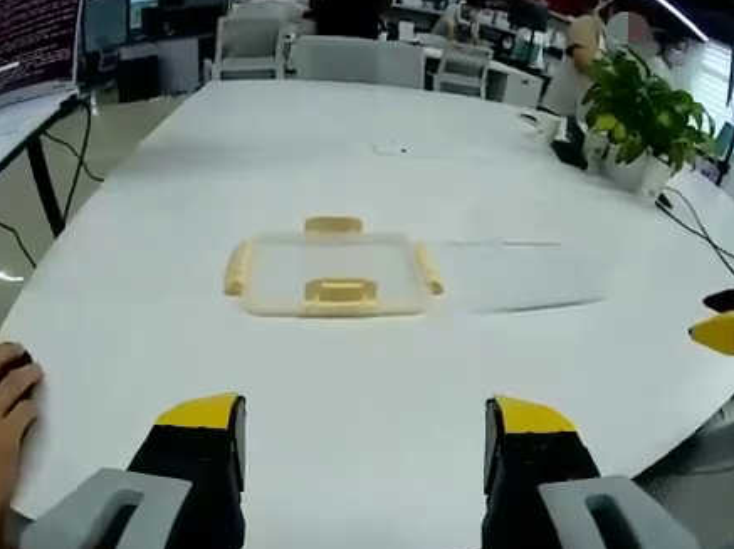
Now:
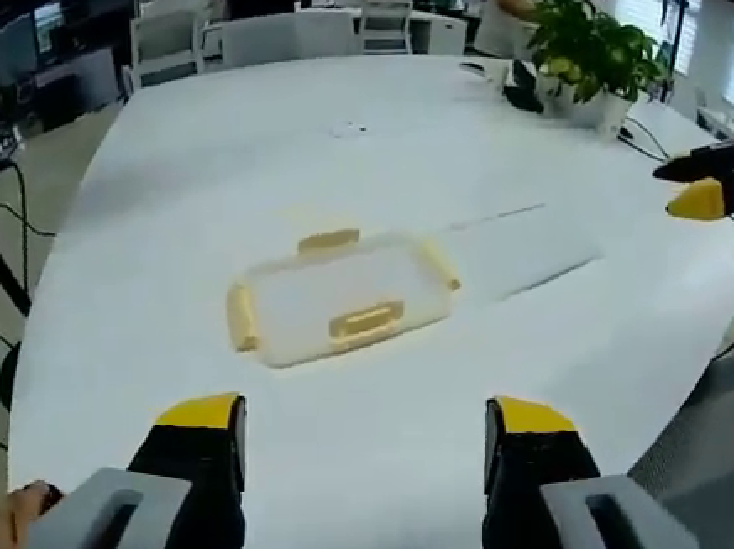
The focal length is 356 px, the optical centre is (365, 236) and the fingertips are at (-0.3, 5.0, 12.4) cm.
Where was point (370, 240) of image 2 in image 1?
[371, 235]
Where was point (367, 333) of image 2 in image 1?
[339, 304]
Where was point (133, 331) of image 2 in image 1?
[145, 263]
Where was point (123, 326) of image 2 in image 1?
[138, 258]
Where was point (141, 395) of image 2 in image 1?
[134, 319]
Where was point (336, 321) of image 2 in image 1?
[312, 284]
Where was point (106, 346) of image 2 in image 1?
[118, 271]
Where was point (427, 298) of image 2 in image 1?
[407, 292]
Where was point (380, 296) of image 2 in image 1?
[364, 281]
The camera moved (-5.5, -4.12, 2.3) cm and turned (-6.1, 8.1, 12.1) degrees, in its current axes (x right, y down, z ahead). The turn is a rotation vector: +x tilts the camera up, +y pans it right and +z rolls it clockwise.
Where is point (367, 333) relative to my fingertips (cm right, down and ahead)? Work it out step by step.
Match in image 1: (339, 304)
Lens distortion: small
Without the rotation = (339, 304) rotated by (6.1, -8.1, -12.1) degrees = (300, 276)
Shift in x = 300 - 367 = -67 px
Pixels from centre = 300 - 365 = -65 px
Depth = (focal length * move right - pixels from centre * move ahead) / shift = (356 * (-5.5) - (-65) * 2.3) / (-67) = (-1958 - (-149.5)) / (-67) = -1808.5 / (-67) = 27.0 cm
Right of the camera: about 0.1 cm
Down from the camera: about 7.5 cm
Offset = (right, down, depth) - fingertips = (0.1, 7.5, 27.0) - (-0.3, 5.0, 12.4) = (0.4, 2.5, 14.6) cm
Between the fingers? no
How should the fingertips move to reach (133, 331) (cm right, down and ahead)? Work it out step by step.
Match in image 1: (145, 263)
Lens distortion: too large to triangulate
Depth by eye: about 26.5 cm
Right of the camera: about -21.1 cm
Down from the camera: about 8.6 cm
Offset = (right, down, depth) - fingertips = (-21.1, 8.6, 26.5) - (-0.3, 5.0, 12.4) = (-20.8, 3.6, 14.1) cm
Between the fingers? no
